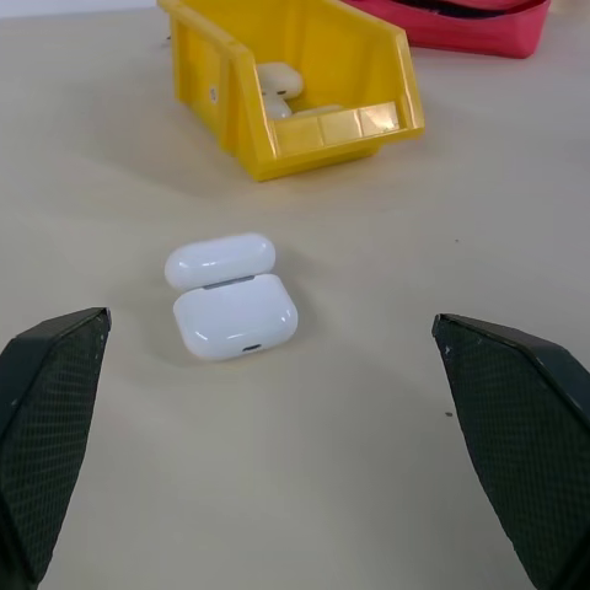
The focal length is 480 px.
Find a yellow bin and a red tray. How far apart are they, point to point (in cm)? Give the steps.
Yellow bin: at (352, 55), depth ≈ 32.9 cm
Red tray: at (513, 33), depth ≈ 47.4 cm
Gap in the image plane ≈ 22.2 cm
Depth gap = 47.4 - 32.9 = 14.5 cm
Straight-line distance = √(gap in the image plane² + depth gap²) = √(22.2² + 14.5²) = 26.5 cm
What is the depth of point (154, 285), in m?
0.237
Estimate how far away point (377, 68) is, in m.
0.311
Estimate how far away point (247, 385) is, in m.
0.196
